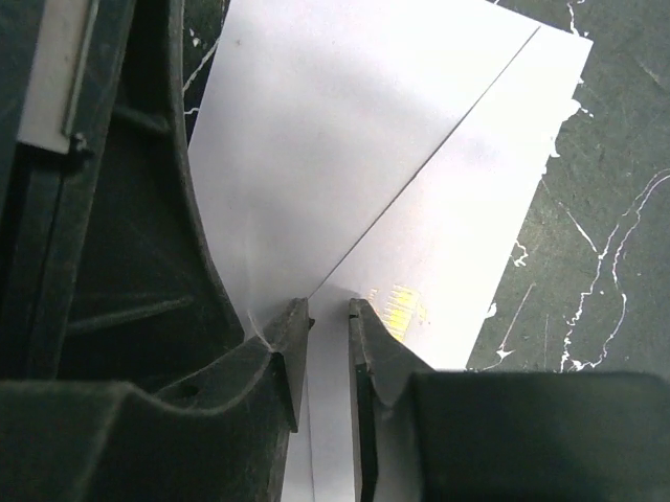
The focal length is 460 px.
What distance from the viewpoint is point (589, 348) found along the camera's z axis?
0.514 ft

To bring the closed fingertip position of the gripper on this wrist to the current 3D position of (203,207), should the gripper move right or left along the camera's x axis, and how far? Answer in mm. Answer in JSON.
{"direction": "left", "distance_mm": 39}

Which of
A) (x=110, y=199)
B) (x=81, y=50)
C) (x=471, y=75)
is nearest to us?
(x=81, y=50)

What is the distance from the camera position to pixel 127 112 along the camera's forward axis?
83 millimetres

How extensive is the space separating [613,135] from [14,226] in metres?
0.16

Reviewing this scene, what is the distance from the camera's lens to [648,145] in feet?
0.48

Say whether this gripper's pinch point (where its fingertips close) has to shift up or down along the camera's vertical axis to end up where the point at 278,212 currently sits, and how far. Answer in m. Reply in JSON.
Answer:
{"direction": "up", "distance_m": 0.031}

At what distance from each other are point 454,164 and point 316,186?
45 millimetres

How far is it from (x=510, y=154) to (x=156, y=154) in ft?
0.35

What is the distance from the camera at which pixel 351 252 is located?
14.9cm

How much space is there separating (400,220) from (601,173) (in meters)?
0.07

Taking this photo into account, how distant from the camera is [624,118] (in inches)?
5.71

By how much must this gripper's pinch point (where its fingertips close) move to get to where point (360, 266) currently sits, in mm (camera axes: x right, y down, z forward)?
(12, -14, 1)

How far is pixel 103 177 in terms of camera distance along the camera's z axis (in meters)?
0.09

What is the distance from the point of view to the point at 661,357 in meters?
0.16

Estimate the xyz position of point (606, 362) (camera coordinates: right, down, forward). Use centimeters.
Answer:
(9.7, 4.0, 15.8)

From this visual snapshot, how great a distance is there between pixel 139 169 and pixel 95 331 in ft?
0.11

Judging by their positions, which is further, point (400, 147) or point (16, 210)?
point (400, 147)

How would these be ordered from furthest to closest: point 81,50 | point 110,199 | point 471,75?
point 471,75 > point 110,199 > point 81,50

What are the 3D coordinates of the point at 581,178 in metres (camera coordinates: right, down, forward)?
(0.082, -0.024, 0.148)

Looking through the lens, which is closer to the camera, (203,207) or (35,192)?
(35,192)

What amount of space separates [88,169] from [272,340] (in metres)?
0.05

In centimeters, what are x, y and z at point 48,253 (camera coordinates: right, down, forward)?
(-4.2, 0.0, 6.7)

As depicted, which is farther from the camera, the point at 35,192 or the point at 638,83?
the point at 638,83

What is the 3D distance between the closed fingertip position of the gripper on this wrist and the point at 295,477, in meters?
0.06

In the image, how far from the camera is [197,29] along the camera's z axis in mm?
140

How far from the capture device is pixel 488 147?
0.476 feet
